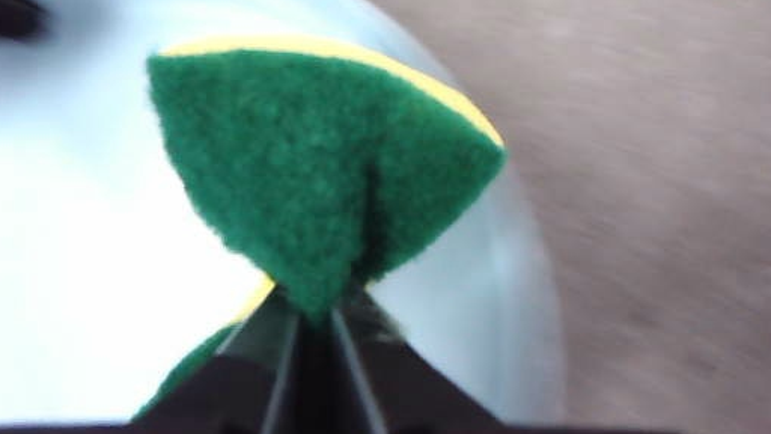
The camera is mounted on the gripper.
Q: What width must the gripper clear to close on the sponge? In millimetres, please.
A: ~58 millimetres
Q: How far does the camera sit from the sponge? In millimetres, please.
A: ~125 millimetres
